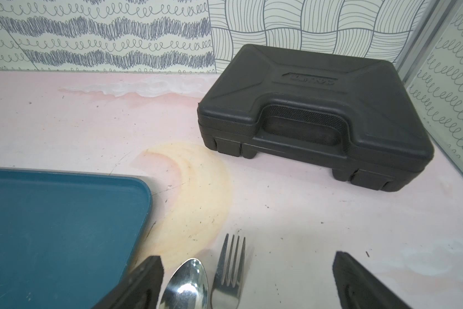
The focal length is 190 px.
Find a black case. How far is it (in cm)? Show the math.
Location: (314, 109)
Endpoints: (213, 85), (428, 137)
Size in pixels = √((428 − 213)² + (137 − 85)²) = 221 px
Actual size ≈ 23.0 cm
Depth = focal length × actual size ÷ size in pixels = 190 × 23.0 ÷ 221 = 19.8 cm
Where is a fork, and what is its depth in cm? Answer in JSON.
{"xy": [229, 271], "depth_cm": 15.6}
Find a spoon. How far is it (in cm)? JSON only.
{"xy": [183, 291], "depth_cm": 13.5}
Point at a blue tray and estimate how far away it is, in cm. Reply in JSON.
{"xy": [67, 225], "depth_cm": 18.2}
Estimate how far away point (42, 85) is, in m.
0.358
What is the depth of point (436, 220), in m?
0.192
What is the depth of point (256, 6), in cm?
34.6
